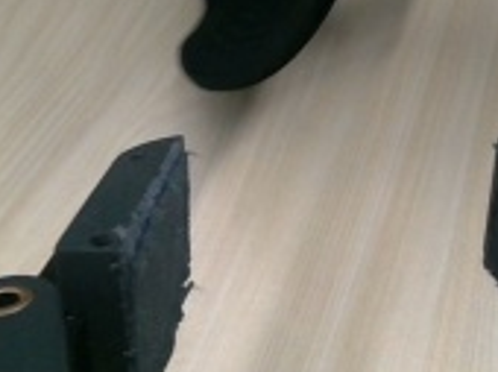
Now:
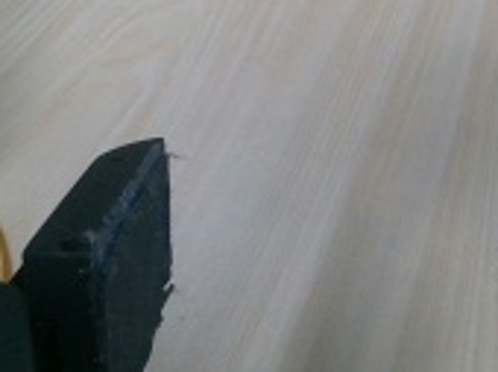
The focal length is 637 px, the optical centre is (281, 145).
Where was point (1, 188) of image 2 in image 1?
hidden
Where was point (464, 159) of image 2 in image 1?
[458, 285]
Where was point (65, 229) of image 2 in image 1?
on the gripper
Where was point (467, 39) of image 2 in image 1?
[462, 149]
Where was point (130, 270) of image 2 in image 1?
on the gripper
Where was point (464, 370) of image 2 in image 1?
out of view
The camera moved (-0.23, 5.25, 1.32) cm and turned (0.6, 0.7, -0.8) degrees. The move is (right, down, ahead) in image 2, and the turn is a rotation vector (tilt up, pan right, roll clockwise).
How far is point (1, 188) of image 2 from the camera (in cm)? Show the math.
In image 1: hidden, so can't triangulate
Depth: about 22.4 cm
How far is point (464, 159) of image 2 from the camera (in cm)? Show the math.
In image 1: (458, 285)
Lens distortion: small
Corrected for the turn = (458, 285) rotated by (-0.6, -0.7, 0.8) degrees = (448, 294)
Parallax in y = 294 - 159 = 135 px
Pixels from centre = 294 - 145 = 149 px
Depth = (focal length * move down - pixels from centre * move ahead) / parallax = (637 * 5.25 - 149 * 1.32) / 135 = (3344.25 - 196.68) / 135 = 3147.57 / 135 = 23.3 cm
